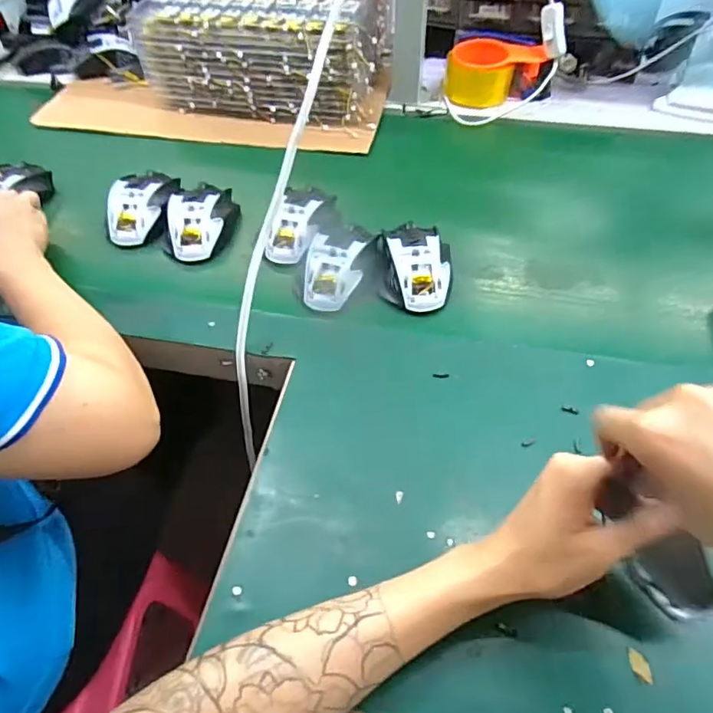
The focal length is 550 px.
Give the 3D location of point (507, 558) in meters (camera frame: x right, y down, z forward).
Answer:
(0.089, 0.119, 0.323)

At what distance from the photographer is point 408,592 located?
32.5 cm

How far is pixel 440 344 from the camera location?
1.633 ft

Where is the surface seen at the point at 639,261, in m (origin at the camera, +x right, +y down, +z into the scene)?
(0.431, -0.144, 0.832)

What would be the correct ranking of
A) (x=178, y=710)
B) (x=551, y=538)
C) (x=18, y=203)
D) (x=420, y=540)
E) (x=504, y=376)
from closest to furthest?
(x=178, y=710), (x=551, y=538), (x=420, y=540), (x=504, y=376), (x=18, y=203)

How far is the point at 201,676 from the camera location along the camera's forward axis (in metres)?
0.293

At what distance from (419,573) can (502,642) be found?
68 millimetres

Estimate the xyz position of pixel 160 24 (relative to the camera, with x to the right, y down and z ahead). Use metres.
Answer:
(-0.255, -0.431, 0.711)

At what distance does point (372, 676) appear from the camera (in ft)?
1.005

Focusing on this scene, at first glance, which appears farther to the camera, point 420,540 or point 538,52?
point 538,52

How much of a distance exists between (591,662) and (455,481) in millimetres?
140

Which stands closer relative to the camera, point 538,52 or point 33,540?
point 33,540

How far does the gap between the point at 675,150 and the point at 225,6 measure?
2.057ft

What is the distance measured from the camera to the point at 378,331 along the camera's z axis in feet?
1.673

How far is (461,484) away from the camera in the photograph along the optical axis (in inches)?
16.21

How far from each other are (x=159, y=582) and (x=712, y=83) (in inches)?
39.13

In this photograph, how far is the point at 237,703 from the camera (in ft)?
0.941

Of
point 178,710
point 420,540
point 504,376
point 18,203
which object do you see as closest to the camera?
point 178,710

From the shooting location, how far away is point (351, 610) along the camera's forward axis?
0.318 metres

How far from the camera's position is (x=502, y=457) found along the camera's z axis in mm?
423

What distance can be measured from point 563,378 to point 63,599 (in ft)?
1.641

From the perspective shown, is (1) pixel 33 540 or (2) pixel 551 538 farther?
(1) pixel 33 540

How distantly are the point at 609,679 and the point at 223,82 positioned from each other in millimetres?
761
